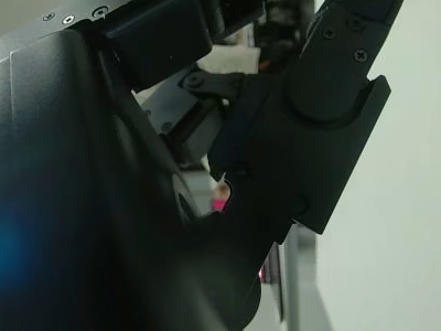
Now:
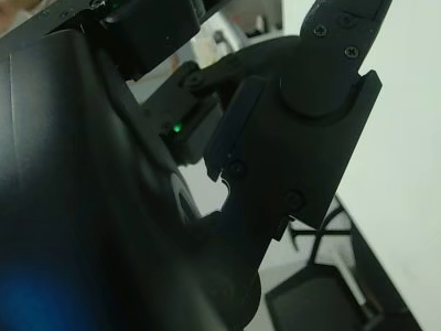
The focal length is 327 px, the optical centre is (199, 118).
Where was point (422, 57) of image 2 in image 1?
[419, 247]
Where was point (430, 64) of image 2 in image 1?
[426, 257]
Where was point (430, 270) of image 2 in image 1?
out of view
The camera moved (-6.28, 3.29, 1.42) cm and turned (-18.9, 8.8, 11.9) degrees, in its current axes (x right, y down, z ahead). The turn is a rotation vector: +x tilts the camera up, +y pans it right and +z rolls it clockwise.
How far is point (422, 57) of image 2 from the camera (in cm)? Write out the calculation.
Same point in image 1: (419, 247)
Lens distortion: small
With the camera's turn undone = (419, 247) rotated by (18.9, -8.8, -11.9) degrees = (353, 92)
Parallax in x = 353 - 422 = -69 px
Pixels from centre = 353 - 199 = 154 px
Depth = (focal length × move right - pixels from centre × move ahead) / parallax = (327 × (-6.28) - 154 × 1.42) / (-69) = (-2053.56 - 218.68) / (-69) = -2272.24 / (-69) = 32.9 cm
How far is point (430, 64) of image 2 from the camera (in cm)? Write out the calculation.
Same point in image 1: (426, 257)
Lens distortion: small
With the camera's turn undone = (426, 257) rotated by (18.9, -8.8, -11.9) degrees = (358, 99)
Parallax in x = 358 - 430 = -72 px
Pixels from centre = 358 - 199 = 159 px
Depth = (focal length × move right - pixels from centre × move ahead) / parallax = (327 × (-6.28) - 159 × 1.42) / (-72) = (-2053.56 - 225.78) / (-72) = -2279.34 / (-72) = 31.7 cm
